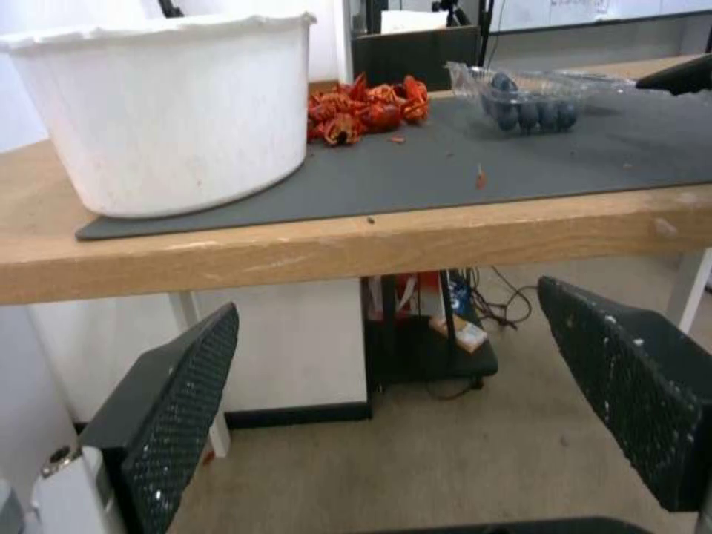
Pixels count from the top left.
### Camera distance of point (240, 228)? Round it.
23 centimetres

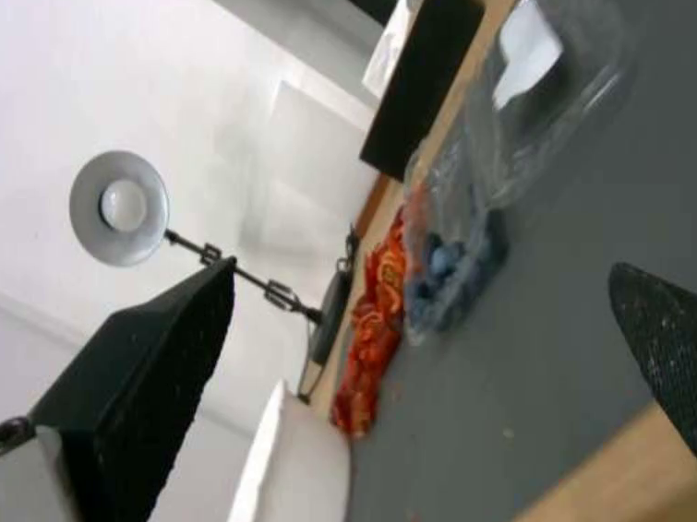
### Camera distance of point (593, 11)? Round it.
32 centimetres

